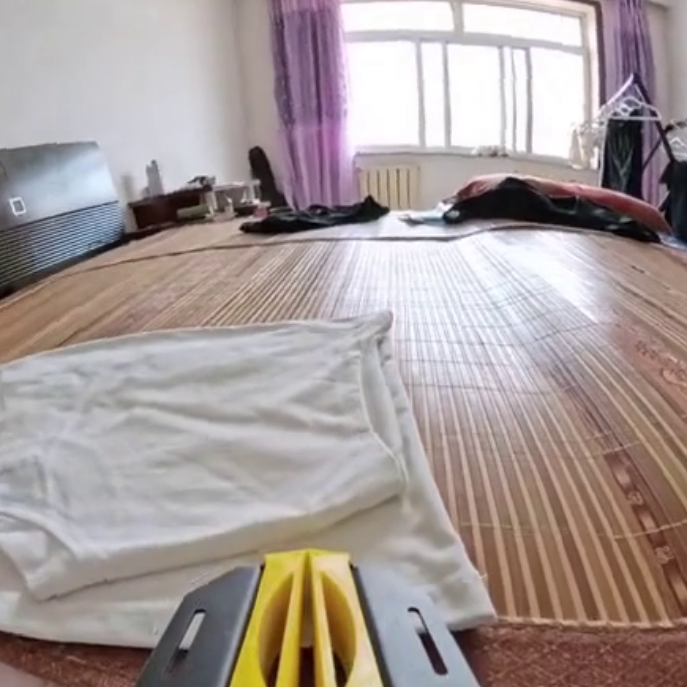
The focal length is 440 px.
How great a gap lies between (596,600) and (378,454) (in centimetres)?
17.4

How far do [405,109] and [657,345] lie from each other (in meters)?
4.912

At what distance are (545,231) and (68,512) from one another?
1288mm

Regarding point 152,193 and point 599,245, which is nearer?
point 599,245

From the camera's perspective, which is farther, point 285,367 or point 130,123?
point 130,123

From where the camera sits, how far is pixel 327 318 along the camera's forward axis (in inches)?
26.05

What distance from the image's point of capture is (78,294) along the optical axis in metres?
1.108

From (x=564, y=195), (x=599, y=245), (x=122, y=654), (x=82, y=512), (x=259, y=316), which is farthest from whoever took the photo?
(x=564, y=195)

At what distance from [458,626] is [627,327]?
0.498 metres

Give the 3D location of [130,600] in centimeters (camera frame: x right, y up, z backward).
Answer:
(-11.9, -13.3, -19.6)

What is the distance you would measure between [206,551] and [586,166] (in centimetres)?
521.7

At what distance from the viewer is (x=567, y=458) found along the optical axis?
1.029 feet

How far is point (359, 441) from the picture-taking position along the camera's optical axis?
1.099 feet

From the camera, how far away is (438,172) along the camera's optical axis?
474.4 cm

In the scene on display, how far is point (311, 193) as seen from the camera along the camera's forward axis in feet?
16.192

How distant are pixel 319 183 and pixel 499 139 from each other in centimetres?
194.9

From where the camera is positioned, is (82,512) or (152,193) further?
(152,193)

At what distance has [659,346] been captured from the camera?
0.464m

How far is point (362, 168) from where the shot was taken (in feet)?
16.021

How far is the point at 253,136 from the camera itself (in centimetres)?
491.6

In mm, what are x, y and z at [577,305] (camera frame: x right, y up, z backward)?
(339, 74, -627)

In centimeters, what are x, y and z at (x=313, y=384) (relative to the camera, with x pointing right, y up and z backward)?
(-2.9, -4.0, -44.5)

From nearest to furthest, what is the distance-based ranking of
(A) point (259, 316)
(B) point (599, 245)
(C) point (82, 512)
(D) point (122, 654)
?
(D) point (122, 654) < (C) point (82, 512) < (A) point (259, 316) < (B) point (599, 245)
